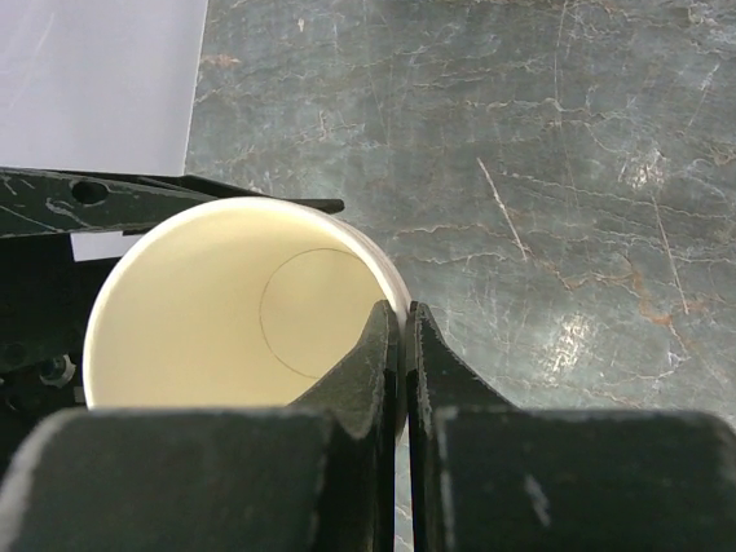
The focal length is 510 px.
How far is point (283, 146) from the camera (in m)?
0.435
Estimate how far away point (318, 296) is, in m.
0.198
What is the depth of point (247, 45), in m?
0.454
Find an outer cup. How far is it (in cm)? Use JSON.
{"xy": [239, 300], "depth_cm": 18.3}
